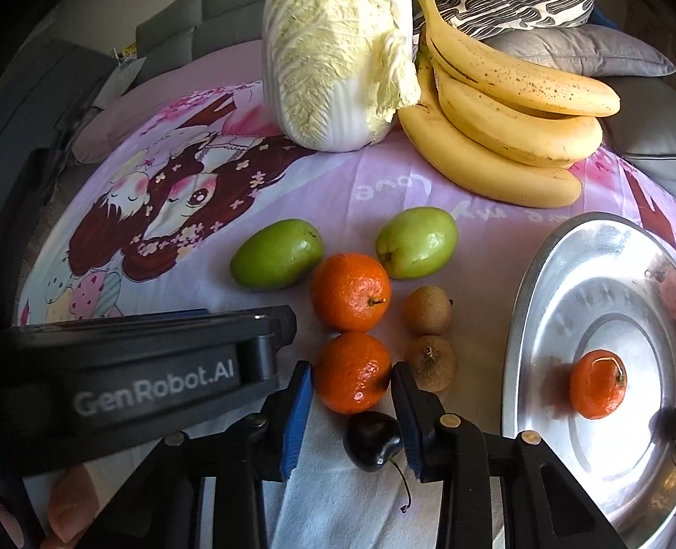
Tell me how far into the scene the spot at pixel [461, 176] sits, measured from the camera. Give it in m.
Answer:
approx. 0.171 m
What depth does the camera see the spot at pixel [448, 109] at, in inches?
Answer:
approx. 6.0 in
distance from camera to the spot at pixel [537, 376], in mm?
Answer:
approx. 109 mm
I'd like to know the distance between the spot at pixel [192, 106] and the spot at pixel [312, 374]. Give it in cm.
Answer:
approx. 46.6 cm
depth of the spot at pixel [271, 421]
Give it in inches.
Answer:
approx. 2.9 in
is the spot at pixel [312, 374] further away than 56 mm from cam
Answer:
yes
